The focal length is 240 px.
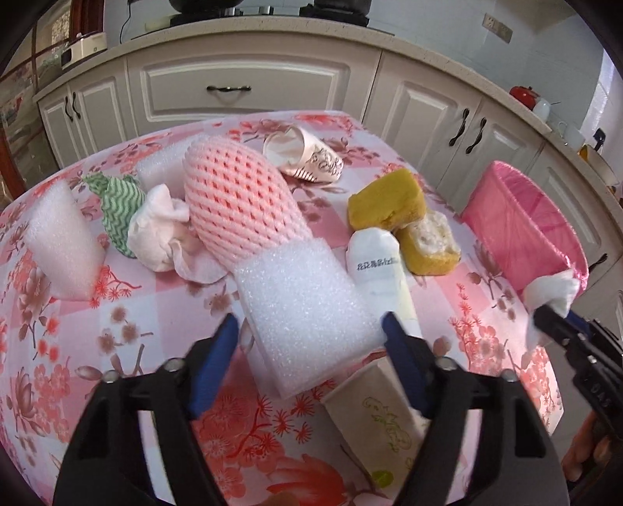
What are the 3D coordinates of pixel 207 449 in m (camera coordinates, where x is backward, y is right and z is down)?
(-0.099, -0.062, 0.117)

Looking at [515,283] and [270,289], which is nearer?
[270,289]

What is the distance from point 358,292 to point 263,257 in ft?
0.158

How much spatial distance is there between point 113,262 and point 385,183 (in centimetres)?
25.3

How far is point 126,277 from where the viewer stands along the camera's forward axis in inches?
6.10

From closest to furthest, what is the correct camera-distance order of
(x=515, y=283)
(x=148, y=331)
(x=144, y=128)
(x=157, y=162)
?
(x=148, y=331), (x=157, y=162), (x=515, y=283), (x=144, y=128)

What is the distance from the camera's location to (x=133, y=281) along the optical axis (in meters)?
0.155

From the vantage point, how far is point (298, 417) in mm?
122

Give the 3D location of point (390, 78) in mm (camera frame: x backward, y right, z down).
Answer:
(-440, 195, -430)

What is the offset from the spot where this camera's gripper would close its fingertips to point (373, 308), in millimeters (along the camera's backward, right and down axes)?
(-19, 41, 0)

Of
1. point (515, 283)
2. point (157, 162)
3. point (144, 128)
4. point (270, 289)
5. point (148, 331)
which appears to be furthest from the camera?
point (144, 128)

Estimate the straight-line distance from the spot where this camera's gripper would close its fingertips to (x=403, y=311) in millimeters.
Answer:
62

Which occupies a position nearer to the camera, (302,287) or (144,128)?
(302,287)

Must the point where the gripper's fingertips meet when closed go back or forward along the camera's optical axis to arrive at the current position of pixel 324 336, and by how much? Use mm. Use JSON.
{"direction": "back", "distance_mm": 34}

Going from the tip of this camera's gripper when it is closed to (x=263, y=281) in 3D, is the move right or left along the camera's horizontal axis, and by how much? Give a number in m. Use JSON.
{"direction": "left", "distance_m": 0.020}

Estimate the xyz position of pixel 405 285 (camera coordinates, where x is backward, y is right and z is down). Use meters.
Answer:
(-0.154, 0.065, 0.020)

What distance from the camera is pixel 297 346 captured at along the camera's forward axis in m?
0.092

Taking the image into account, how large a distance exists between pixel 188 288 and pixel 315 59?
568mm

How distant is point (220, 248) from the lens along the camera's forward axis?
0.494ft

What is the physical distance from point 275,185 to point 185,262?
83 millimetres

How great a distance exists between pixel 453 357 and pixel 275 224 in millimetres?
172

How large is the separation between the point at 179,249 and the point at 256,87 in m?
0.557

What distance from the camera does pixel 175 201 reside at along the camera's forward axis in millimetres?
141

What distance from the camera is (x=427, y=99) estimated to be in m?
0.464

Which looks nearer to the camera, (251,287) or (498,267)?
(251,287)

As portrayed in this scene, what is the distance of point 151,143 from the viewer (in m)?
0.279

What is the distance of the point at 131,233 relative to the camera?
12.1 cm
